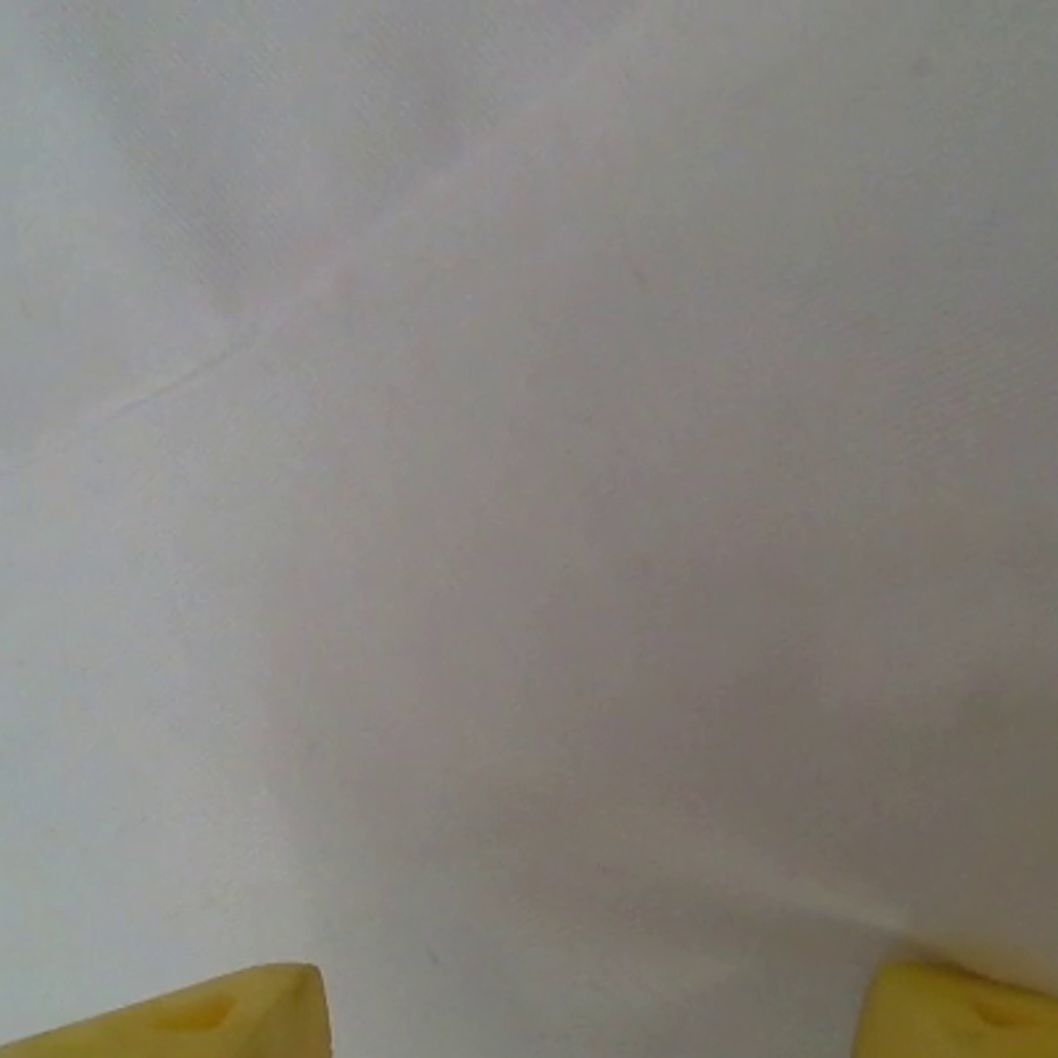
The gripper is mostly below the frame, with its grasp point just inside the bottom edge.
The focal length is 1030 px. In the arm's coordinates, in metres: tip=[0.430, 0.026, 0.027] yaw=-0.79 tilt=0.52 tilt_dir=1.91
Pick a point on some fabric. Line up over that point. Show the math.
Fabric: at (590, 527)
Spot straight below the gripper: (645, 958)
Error right in the picture ≈ -0.006 m
Error up in the picture ≈ 0.042 m
Picture right, in the arm's axes = (cos(yaw), sin(yaw)) = (cos(-0.79), sin(-0.79)) = (0.704, -0.710)
Picture up, in the arm's axes = (-sin(yaw), cos(yaw)) = (0.710, 0.704)
Move = error right × picture right + error up × picture up = -0.006 × (0.704, -0.710) + 0.042 × (0.710, 0.704) = (0.026, 0.034) m
Goal = tip + move = (0.430, 0.026) + (0.026, 0.034) = (0.456, 0.060) m
Distance to move = √(0.026² + 0.034²) = 0.043 m
Lined up already (within 0.02 m)? 0.043 ≥ 0.02, so no
